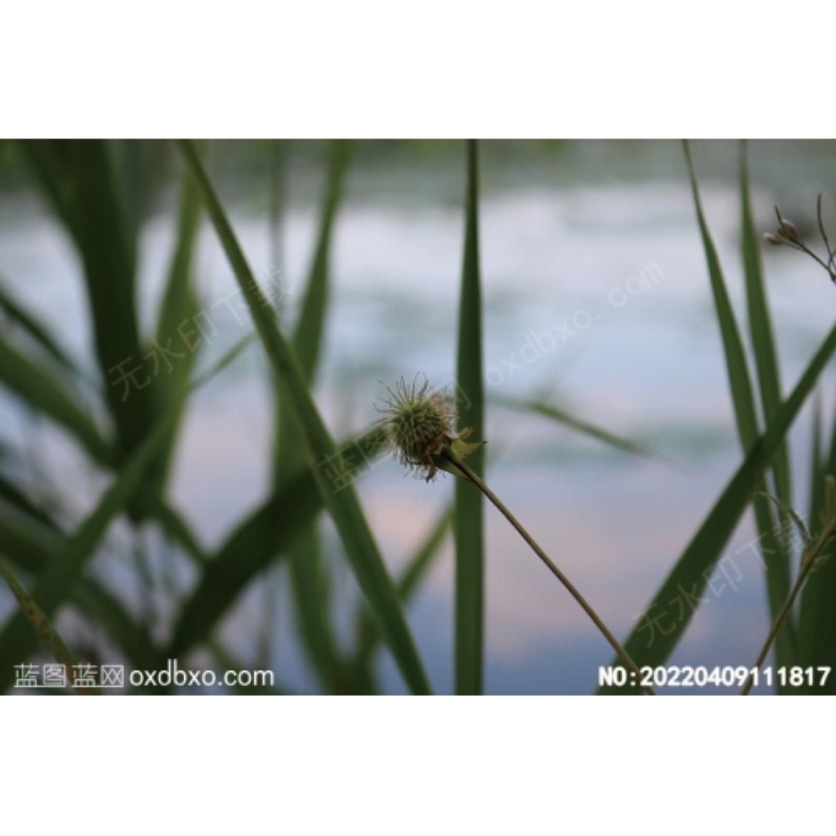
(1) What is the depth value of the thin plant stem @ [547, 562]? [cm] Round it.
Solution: 34 cm.
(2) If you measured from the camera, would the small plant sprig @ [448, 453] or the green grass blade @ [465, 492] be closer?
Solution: The small plant sprig.
